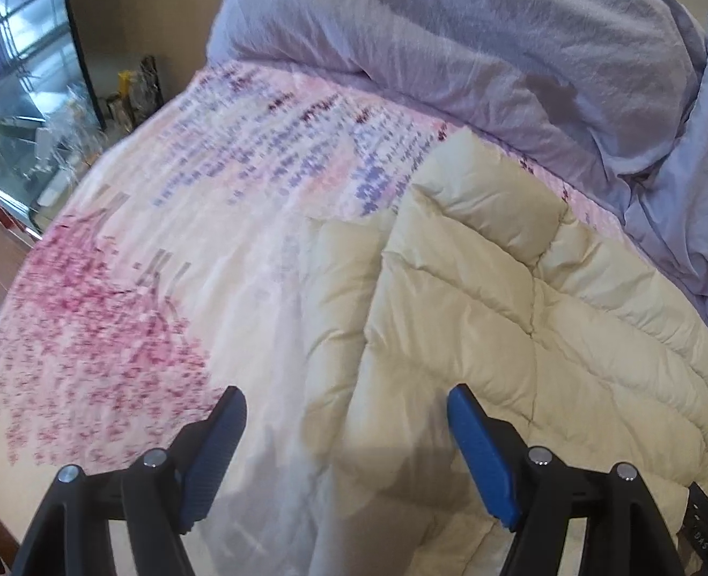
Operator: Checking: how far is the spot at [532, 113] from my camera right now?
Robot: 10.6 inches
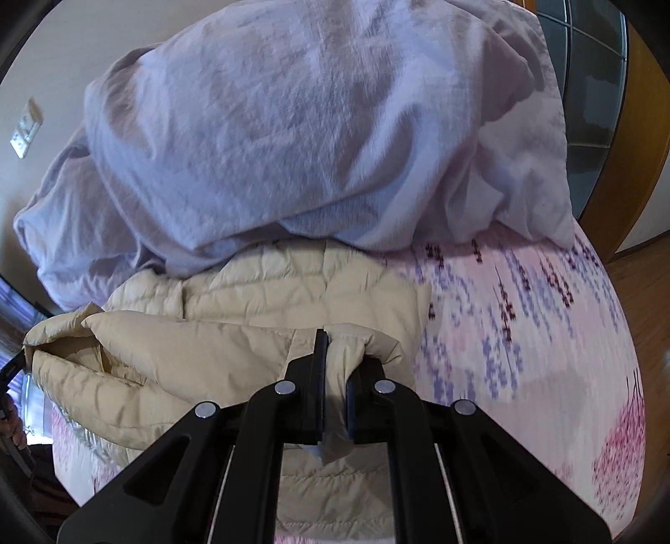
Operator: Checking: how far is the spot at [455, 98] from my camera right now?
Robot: 6.2 inches
